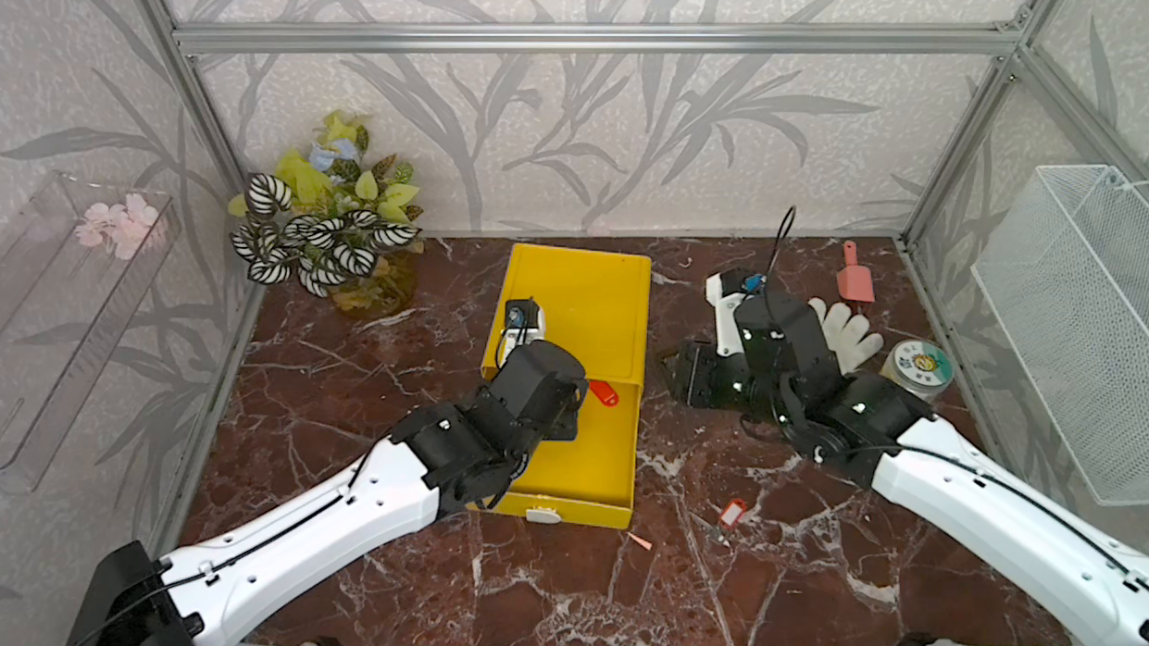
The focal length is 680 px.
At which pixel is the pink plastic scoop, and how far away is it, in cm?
(856, 285), 113.2 cm
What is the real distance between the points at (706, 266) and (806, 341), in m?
0.631
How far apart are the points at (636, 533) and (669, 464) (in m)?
0.113
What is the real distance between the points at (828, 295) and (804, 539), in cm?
43.2
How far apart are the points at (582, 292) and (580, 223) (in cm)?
41.6
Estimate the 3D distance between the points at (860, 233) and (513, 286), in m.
0.738
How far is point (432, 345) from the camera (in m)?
1.085
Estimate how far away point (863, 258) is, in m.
1.202
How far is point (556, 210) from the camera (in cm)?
123.3
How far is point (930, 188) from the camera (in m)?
1.179
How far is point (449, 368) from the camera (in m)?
1.060
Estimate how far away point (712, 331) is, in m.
1.098
